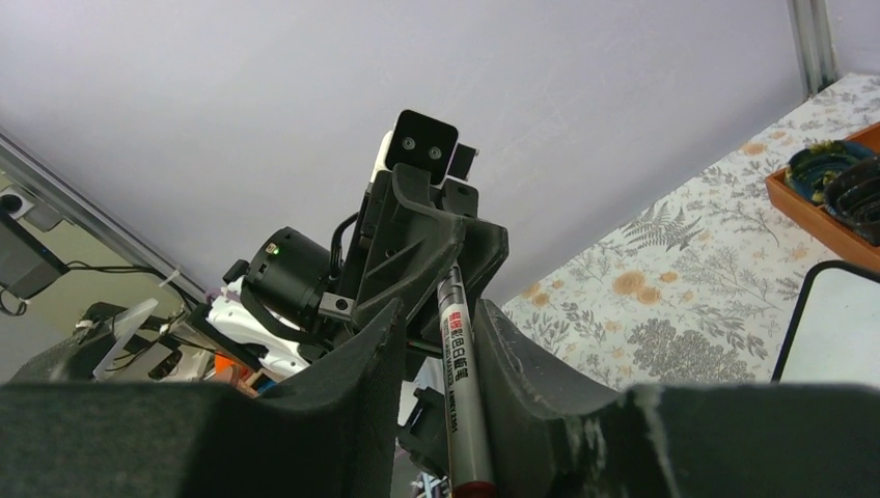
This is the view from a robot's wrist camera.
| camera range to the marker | 9.5 centimeters |
